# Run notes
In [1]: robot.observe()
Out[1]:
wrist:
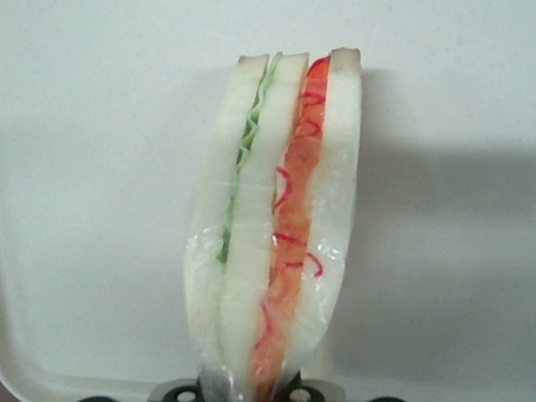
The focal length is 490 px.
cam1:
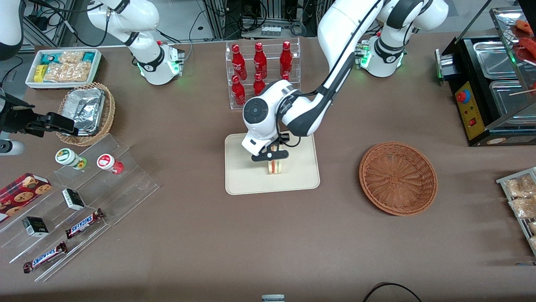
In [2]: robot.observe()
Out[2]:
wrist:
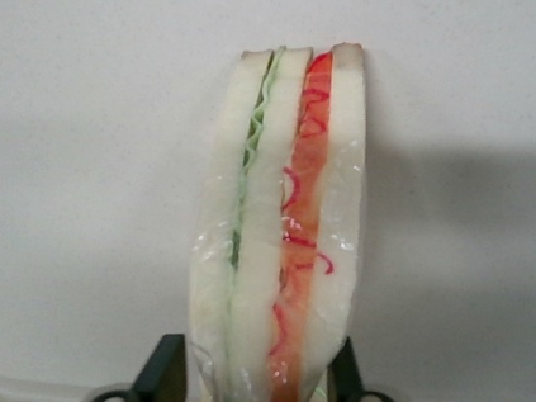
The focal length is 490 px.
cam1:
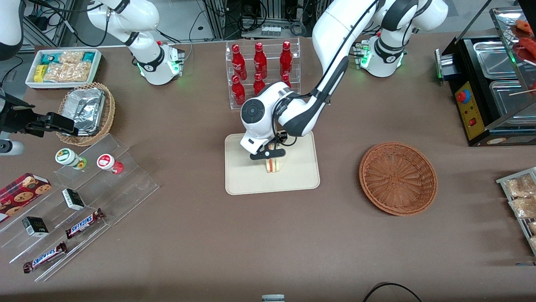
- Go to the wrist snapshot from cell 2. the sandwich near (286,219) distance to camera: 141 mm.
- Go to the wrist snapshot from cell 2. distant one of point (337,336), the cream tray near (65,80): The cream tray near (65,80).
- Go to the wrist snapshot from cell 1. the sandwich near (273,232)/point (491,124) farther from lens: Point (491,124).
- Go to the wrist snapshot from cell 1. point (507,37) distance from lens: 197 mm.
